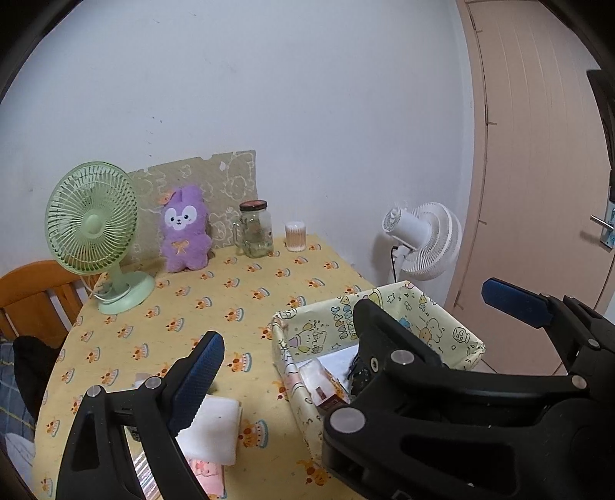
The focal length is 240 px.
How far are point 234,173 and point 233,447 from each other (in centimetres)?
63.2

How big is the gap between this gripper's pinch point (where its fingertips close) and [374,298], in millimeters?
183

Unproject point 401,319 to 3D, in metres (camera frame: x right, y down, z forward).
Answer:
(0.131, 0.072, 0.316)

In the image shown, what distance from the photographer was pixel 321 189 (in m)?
0.72

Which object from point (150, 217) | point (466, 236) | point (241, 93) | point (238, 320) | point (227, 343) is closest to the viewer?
point (227, 343)

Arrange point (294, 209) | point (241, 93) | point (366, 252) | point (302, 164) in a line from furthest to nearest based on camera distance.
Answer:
point (366, 252), point (294, 209), point (302, 164), point (241, 93)

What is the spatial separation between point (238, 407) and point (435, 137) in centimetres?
110.6

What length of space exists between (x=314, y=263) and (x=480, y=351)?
0.43 m

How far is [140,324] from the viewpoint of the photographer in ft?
1.20

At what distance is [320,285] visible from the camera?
1.597ft

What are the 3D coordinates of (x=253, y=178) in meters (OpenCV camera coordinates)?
(-0.162, -0.260, 0.631)

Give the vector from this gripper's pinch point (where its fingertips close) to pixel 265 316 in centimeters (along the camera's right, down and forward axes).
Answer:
(-7.8, 4.8, 27.2)

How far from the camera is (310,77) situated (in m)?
0.54

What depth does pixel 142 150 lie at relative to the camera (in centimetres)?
46.0

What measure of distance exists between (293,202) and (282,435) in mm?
630

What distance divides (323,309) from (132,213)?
40.4 centimetres

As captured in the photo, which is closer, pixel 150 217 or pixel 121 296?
pixel 121 296

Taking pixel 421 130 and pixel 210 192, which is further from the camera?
pixel 421 130

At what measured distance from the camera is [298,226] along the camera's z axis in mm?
619

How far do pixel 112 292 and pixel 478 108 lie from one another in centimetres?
154.2

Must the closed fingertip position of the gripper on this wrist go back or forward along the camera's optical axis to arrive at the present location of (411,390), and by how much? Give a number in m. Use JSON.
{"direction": "back", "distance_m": 0.080}

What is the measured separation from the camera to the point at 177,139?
0.49m

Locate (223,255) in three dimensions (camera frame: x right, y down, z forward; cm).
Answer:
(-24.2, -3.8, 62.8)

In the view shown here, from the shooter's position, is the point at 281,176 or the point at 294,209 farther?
the point at 294,209

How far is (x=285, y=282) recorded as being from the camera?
1.637ft

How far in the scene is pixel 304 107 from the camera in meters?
0.58

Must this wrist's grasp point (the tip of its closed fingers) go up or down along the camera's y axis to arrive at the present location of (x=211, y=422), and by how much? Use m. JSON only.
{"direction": "down", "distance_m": 0.127}
